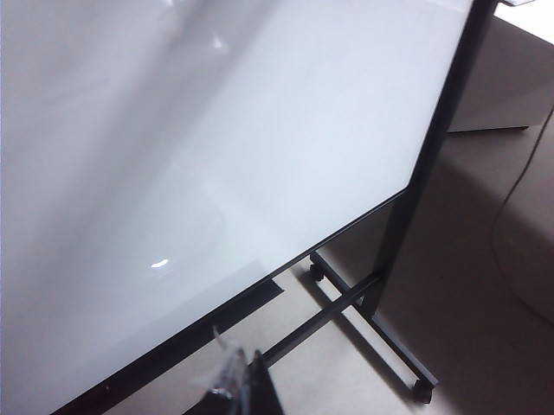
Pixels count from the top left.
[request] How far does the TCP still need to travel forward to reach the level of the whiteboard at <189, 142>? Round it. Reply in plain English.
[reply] The forward distance from the fingertips along the approach axis to the whiteboard at <189, 142> is 27 cm.
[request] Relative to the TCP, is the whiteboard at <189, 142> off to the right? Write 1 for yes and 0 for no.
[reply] 0
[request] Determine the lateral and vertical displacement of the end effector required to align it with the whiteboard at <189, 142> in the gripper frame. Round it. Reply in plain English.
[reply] To line the gripper up with the whiteboard at <189, 142> in its own frame, it should move 8 cm left and 4 cm down.
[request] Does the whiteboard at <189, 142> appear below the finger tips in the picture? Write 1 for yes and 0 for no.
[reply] 0.
